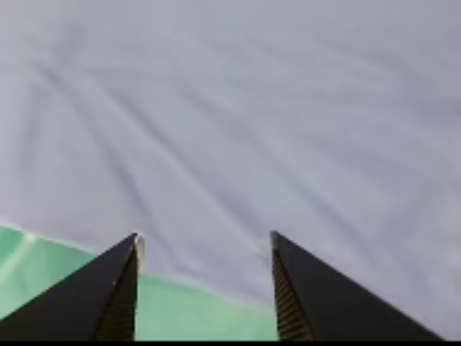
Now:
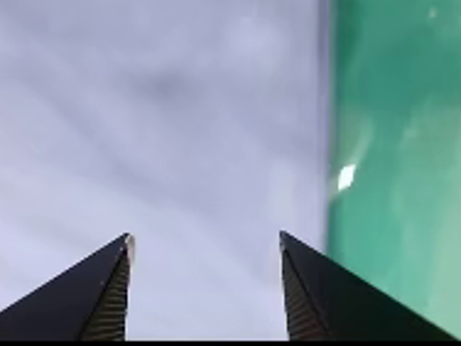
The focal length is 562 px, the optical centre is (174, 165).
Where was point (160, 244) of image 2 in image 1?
[324, 88]
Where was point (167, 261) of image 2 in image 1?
[330, 106]
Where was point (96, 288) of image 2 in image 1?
on the gripper
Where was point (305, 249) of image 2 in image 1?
on the gripper
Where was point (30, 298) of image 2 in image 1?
on the gripper
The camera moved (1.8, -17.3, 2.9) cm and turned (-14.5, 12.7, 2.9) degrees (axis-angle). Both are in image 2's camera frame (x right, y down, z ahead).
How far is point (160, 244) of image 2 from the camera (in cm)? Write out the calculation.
In image 1: (324, 88)
Lens distortion: small
Corrected for the turn = (324, 88) rotated by (14.5, -12.7, -2.9) degrees = (193, -65)
Parallax in y = -65 - 244 = -309 px
Pixels from centre = -65 - 165 = -230 px
Depth = (focal length * move down - pixels from centre * move ahead) / parallax = (562 * (-17.3) - (-230) * 2.9) / (-309) = (-9722.6 - (-667)) / (-309) = -9055.6 / (-309) = 29.3 cm
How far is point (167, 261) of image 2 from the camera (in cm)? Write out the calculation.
In image 1: (330, 106)
Lens distortion: small
Corrected for the turn = (330, 106) rotated by (14.5, -12.7, -2.9) degrees = (200, -46)
Parallax in y = -46 - 261 = -307 px
Pixels from centre = -46 - 165 = -211 px
Depth = (focal length * move down - pixels from centre * move ahead) / parallax = (562 * (-17.3) - (-211) * 2.9) / (-307) = (-9722.6 - (-611.9)) / (-307) = -9110.7 / (-307) = 29.7 cm
